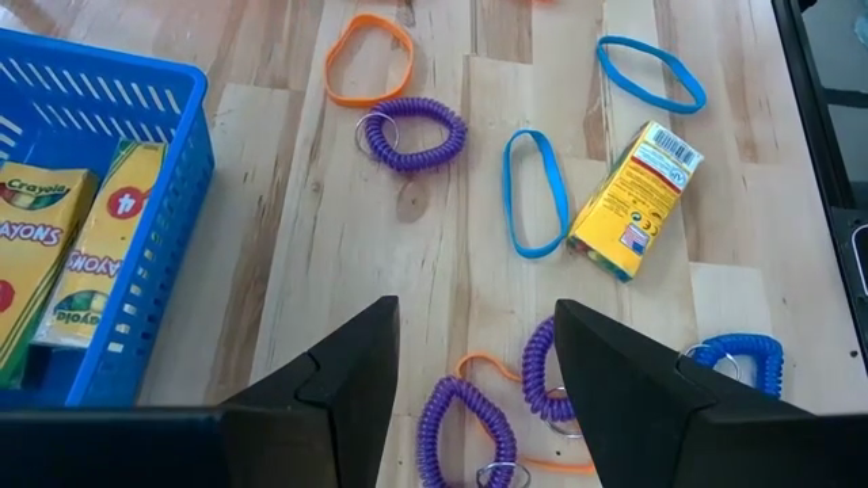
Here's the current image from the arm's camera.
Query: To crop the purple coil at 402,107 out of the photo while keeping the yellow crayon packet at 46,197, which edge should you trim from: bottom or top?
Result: Top.
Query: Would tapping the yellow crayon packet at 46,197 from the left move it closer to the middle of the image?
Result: Yes.
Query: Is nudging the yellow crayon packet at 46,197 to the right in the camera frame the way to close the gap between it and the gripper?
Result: Yes.
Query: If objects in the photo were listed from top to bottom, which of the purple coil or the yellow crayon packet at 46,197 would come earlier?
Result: The purple coil.
